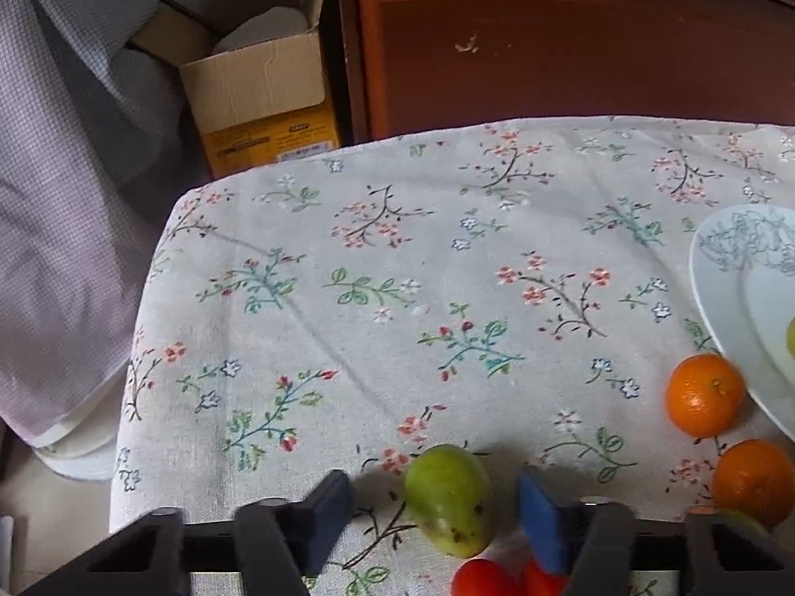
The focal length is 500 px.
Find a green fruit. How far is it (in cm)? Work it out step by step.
Position in the image: (445, 484)
Edges: (444, 444), (454, 555)
Size in pixels = √((454 - 444)² + (555 - 444)²) = 111 px
Actual size ≈ 3.5 cm
Depth = focal length · actual size / size in pixels = 500 · 3.5 / 111 = 15.8 cm
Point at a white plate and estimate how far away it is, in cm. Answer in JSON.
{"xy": [760, 262], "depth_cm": 23.4}
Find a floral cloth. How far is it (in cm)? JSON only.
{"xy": [489, 289], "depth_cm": 22.8}
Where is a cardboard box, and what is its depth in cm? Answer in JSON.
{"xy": [261, 103], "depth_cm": 37.1}
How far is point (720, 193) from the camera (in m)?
0.276
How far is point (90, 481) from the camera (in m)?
0.506
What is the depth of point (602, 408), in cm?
18.7
